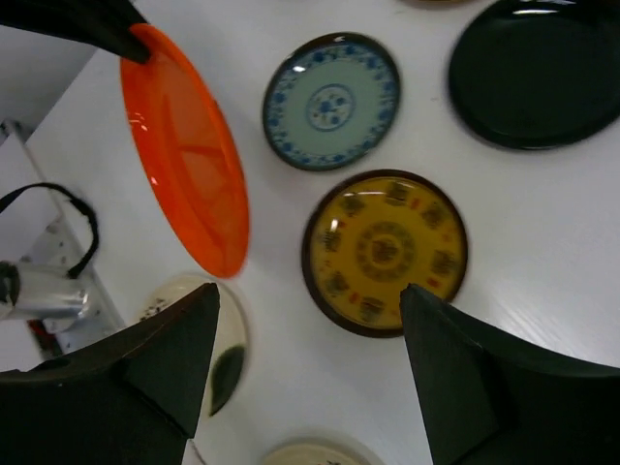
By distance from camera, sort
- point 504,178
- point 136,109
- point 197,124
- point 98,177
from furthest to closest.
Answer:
point 98,177, point 504,178, point 136,109, point 197,124

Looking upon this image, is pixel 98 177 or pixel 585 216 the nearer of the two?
pixel 585 216

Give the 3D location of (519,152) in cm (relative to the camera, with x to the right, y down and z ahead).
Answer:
(17.3, -7.2, 32.2)

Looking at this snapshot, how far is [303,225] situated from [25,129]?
548 mm

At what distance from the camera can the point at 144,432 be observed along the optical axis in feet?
0.272

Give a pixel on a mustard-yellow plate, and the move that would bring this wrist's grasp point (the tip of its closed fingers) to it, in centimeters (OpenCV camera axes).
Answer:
[385,252], offset (6.5, -0.8, 19.8)

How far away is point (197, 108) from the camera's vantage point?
21.8 centimetres

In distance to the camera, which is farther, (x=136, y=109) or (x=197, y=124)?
(x=136, y=109)

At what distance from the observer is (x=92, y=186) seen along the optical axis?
514mm

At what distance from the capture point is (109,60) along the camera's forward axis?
54.7 centimetres

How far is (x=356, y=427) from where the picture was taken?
0.332m

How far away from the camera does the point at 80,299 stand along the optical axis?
1.523 ft

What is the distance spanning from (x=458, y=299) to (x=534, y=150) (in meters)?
0.140

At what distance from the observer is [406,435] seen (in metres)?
0.316

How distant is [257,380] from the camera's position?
0.374 metres

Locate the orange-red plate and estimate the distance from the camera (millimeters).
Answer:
[189,155], 249 millimeters

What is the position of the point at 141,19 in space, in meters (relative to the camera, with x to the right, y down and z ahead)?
(-0.094, -0.117, 0.203)

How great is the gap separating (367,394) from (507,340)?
0.269 m

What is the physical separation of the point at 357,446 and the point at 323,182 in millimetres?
245
